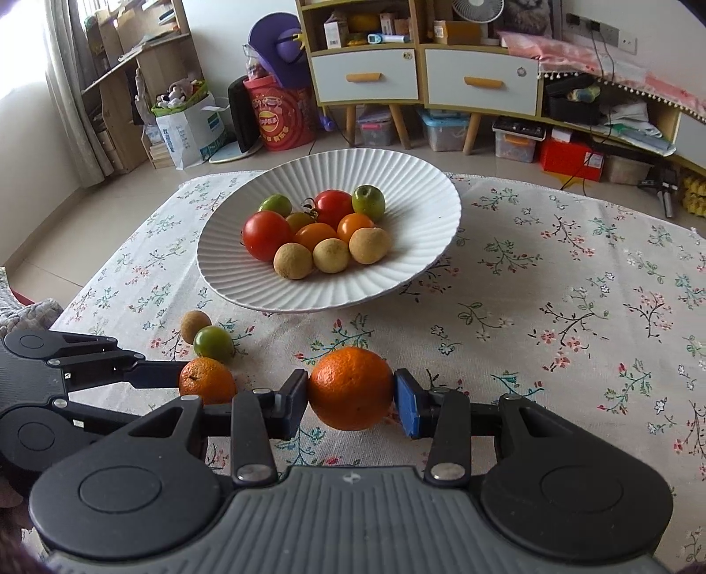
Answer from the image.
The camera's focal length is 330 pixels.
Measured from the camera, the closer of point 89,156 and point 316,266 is point 316,266.
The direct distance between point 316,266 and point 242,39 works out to 153 centimetres.
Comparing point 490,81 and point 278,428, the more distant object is point 490,81.
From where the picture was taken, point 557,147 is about 83 centimetres away.
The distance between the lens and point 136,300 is 28 centimetres.
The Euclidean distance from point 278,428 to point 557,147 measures 114 centimetres.
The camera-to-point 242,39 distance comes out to 109 centimetres.
